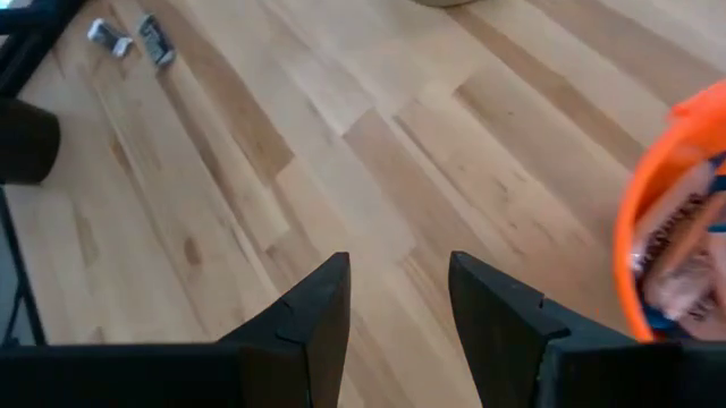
To be level with the orange bowl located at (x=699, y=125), the gripper must still advance 4.2 cm.
For the arm to point straight at the orange bowl, its up/down shift in the gripper's own frame is 3.6 cm up.
To line up with the orange bowl, the gripper must shift right.
